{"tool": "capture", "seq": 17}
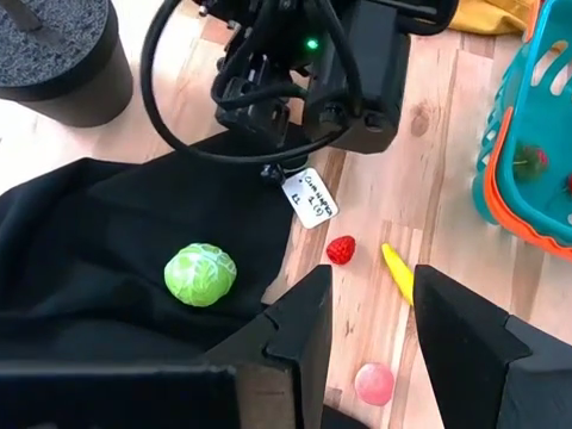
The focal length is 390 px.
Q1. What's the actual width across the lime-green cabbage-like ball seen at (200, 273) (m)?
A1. 0.048

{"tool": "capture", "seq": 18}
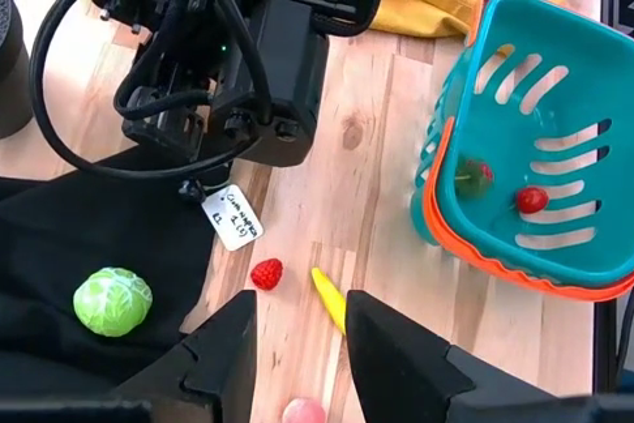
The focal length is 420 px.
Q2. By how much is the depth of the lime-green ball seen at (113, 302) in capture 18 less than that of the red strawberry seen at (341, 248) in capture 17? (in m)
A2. 0.047

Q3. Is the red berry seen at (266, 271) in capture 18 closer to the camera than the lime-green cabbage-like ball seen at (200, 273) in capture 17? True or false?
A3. false

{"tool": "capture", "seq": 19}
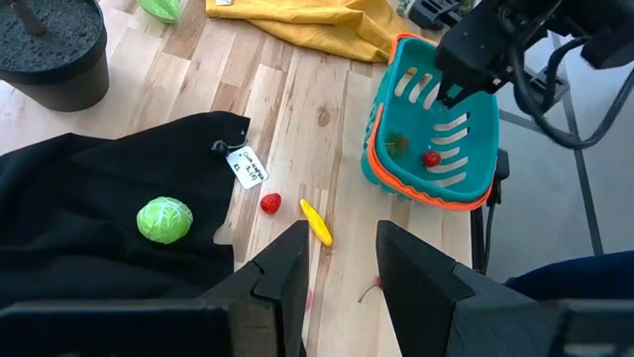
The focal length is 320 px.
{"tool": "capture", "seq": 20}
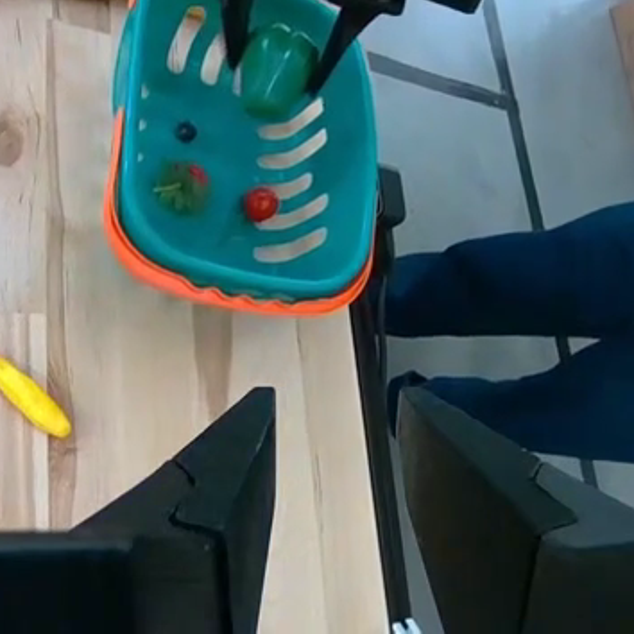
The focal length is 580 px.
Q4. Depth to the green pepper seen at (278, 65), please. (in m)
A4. 0.328

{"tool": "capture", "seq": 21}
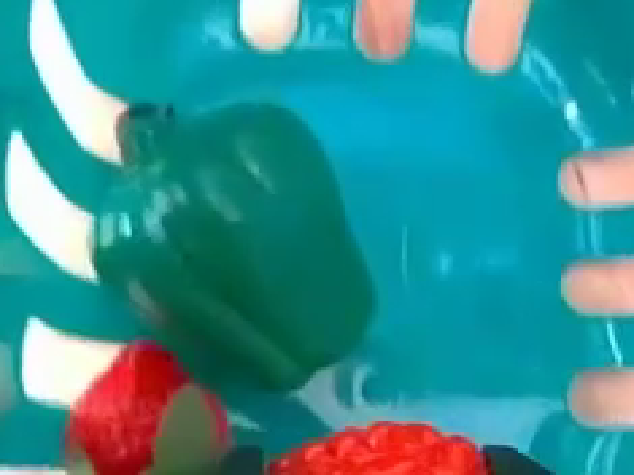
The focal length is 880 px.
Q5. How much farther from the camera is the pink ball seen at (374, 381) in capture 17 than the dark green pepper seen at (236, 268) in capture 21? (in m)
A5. 0.154

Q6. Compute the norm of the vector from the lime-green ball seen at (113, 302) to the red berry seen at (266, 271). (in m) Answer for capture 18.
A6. 0.117

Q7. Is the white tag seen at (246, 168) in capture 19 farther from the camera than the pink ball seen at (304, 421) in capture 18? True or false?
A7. true

